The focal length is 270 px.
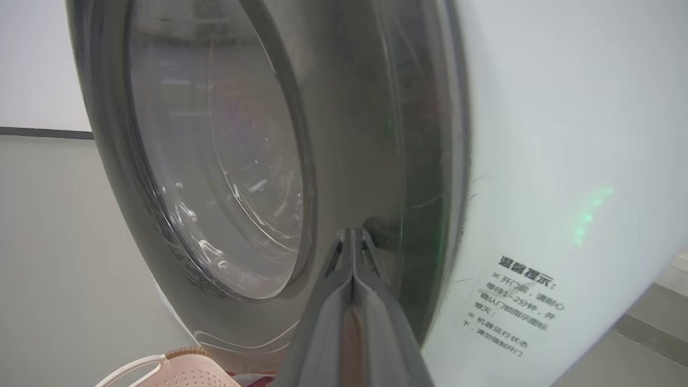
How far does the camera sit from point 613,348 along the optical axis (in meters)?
0.676
